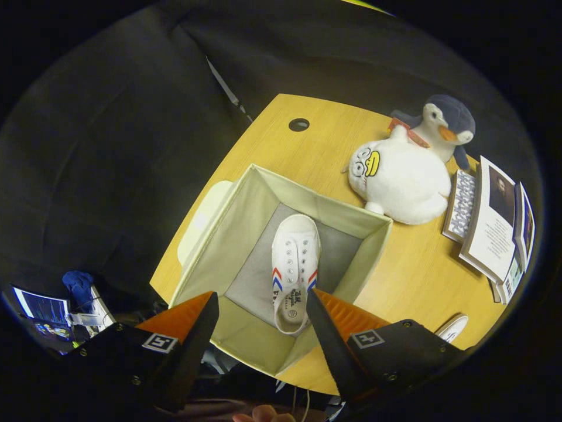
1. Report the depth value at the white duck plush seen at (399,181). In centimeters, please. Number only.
26.1
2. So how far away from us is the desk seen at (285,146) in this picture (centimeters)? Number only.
48.0
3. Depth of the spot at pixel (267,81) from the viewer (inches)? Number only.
21.4
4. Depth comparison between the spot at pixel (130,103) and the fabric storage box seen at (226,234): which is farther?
spot at pixel (130,103)
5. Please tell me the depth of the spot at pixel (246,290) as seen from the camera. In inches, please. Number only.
13.6
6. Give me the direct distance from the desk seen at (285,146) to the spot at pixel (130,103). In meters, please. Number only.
0.569
